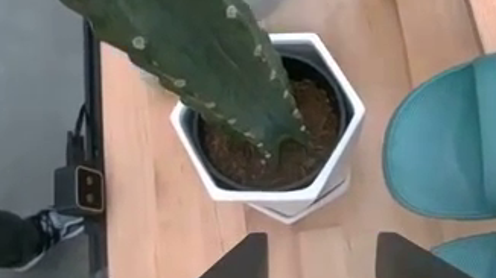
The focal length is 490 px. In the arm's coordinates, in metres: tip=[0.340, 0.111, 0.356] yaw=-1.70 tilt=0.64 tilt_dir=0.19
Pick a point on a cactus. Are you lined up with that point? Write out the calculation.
Cactus: pixel (172, 0)
Going straight down, the gripper lands at: (384, 277)
Gap right in the picture ≈ -0.064 m
Gap up in the picture ≈ 0.098 m
Picture right, in the arm's axes = (cos(yaw), sin(yaw)) = (cos(-1.70), sin(-1.70)) = (-0.129, -0.992)
Picture up, in the arm's axes = (-sin(yaw), cos(yaw)) = (0.992, -0.129)
Move = gap right × picture right + gap up × picture up = -0.064 × (-0.129, -0.992) + 0.098 × (0.992, -0.129) = (0.105, 0.051) m
Target = tip + move = (0.340, 0.111) + (0.105, 0.051) = (0.445, 0.162) m
Length of the move = √(0.105² + 0.051²) = 0.117 m
Lined up (within 0.02 m)? 0.117 ≥ 0.02, so no
